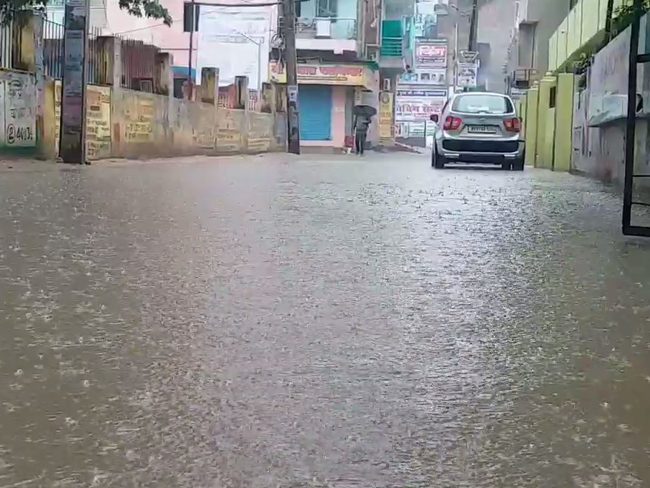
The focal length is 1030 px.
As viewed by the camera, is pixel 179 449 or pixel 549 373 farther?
pixel 549 373

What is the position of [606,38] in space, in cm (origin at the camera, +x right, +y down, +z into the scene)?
(316, -231, 1164)

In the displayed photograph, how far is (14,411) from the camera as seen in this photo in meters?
2.10

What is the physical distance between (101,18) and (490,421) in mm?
38640

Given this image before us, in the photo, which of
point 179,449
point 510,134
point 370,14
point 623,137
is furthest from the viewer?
point 370,14

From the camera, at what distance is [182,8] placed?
39.1 meters

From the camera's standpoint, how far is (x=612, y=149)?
1229 centimetres

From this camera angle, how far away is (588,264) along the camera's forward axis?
4.42 meters

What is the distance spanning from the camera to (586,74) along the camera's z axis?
15.2 metres

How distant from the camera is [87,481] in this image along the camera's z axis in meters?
1.72

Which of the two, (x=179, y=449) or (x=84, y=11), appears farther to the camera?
(x=84, y=11)

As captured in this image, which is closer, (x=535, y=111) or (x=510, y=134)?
(x=510, y=134)

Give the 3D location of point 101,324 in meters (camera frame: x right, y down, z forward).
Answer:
(-0.65, 0.23, 2.96)

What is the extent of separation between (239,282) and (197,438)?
180 centimetres

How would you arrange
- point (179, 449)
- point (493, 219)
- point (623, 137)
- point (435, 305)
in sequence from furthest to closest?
point (623, 137) → point (493, 219) → point (435, 305) → point (179, 449)

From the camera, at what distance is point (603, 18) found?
14185mm

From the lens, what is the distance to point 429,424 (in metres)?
2.09

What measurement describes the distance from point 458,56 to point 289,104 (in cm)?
1731

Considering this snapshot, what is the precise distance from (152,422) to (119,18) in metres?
39.4

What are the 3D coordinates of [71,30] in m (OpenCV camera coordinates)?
(-3.55, -2.99, 14.33)

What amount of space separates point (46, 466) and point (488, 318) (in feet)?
5.70

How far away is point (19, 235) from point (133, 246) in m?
0.74

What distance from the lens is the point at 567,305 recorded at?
342 centimetres
